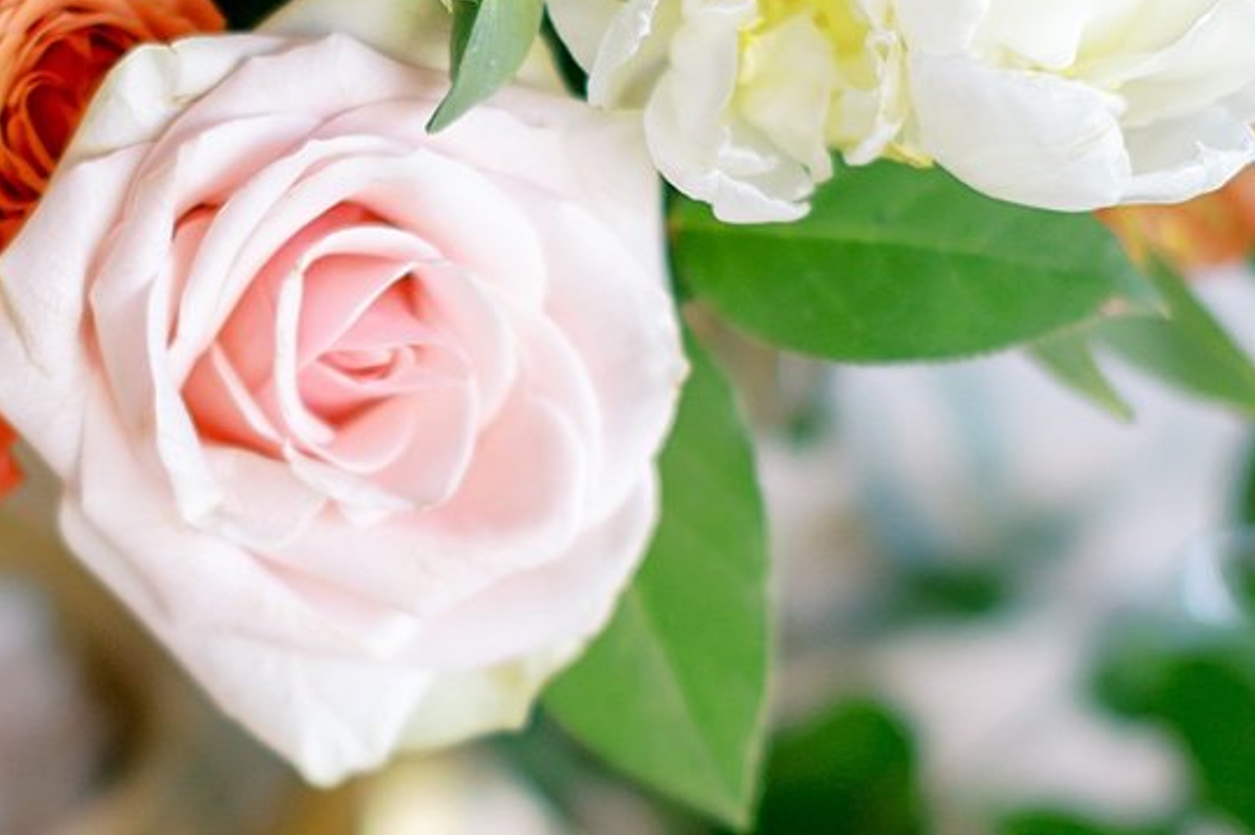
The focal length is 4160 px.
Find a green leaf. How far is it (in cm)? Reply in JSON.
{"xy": [686, 623], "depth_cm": 48.7}
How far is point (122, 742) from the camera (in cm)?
69.7
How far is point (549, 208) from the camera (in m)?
0.438
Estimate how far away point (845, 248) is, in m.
0.470
